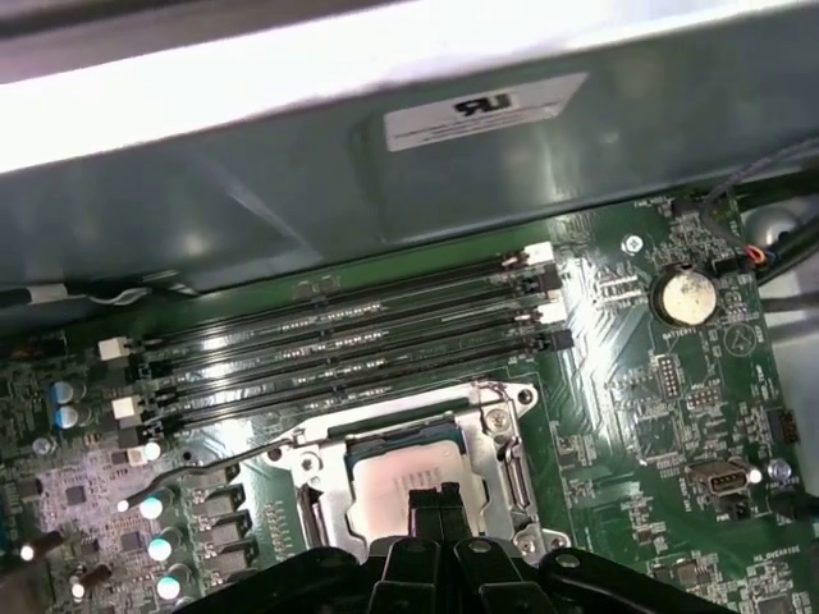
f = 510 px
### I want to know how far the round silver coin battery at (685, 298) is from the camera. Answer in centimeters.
18.3 centimeters

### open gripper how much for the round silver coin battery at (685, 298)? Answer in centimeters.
2.2 centimeters

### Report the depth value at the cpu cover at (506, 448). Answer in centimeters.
18.2 centimeters

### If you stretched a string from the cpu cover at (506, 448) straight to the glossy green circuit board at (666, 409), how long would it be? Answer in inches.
2.5 inches

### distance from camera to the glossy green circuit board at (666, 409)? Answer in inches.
7.4 inches

